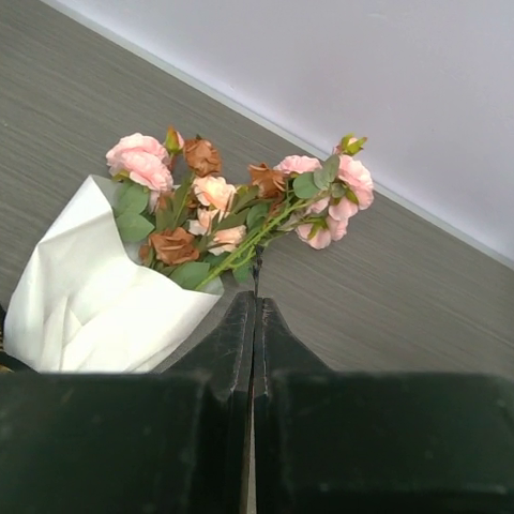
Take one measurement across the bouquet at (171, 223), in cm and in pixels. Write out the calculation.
Real size ≈ 21.8 cm
Opposite edges: (117, 144), (220, 294)
Size in pixels = √((220 − 117)² + (294 − 144)²) = 182 px
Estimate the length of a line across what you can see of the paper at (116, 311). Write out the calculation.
Real size ≈ 15.2 cm
Opposite edges: (36, 247), (168, 353)
Size in pixels = √((168 − 36)² + (353 − 247)²) = 169 px
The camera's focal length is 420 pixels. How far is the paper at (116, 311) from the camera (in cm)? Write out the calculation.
Depth = focal length × real size ÷ size in pixels = 420 × 15.2 ÷ 169 = 37.8 cm
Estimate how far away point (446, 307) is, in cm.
62.6
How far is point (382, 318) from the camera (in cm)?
57.7
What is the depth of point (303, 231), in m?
0.585
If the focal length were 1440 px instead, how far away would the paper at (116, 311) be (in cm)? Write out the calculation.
Depth = focal length × real size ÷ size in pixels = 1440 × 15.2 ÷ 169 = 129.5 cm
